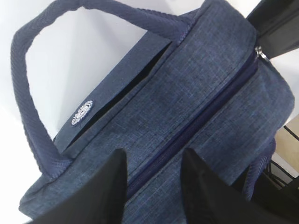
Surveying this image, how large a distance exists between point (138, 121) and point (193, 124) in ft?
0.132

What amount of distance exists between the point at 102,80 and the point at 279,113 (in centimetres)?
23.0

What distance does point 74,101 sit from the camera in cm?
32.9

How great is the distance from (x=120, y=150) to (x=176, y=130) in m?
0.062

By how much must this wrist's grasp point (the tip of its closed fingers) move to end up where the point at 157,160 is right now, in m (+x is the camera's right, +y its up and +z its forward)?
(0.003, -0.007, 0.053)

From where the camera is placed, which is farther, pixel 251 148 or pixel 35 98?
pixel 35 98

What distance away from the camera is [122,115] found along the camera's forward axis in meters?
0.156

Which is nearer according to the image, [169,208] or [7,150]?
[169,208]

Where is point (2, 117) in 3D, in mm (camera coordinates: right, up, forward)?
(-202, -18, 319)

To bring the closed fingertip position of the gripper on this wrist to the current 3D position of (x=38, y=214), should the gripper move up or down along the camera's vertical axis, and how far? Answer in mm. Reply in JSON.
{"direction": "down", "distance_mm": 40}

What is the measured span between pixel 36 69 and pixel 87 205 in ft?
0.962

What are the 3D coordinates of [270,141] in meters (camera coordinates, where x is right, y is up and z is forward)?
(0.089, -0.027, 0.171)

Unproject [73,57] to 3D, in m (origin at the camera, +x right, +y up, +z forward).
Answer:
(-0.106, 0.065, 0.322)

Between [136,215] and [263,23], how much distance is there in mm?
171

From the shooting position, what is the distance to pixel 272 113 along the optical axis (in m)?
0.167

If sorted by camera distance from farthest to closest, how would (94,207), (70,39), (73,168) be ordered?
1. (70,39)
2. (73,168)
3. (94,207)

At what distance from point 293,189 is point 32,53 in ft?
1.942

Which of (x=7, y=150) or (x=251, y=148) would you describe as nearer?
(x=251, y=148)

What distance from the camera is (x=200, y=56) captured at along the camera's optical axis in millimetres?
155

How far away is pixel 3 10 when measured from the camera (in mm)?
305

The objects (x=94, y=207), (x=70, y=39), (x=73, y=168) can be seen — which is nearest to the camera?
(x=94, y=207)

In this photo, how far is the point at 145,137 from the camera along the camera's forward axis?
0.538 ft

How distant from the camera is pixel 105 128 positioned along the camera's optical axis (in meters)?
0.156

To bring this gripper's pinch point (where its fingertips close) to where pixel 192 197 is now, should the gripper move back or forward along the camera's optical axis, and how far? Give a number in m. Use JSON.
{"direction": "back", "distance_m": 0.029}

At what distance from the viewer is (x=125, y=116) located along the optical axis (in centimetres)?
15.6

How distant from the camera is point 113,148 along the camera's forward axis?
16.0 cm

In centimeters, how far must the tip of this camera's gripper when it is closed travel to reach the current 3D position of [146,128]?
4.6
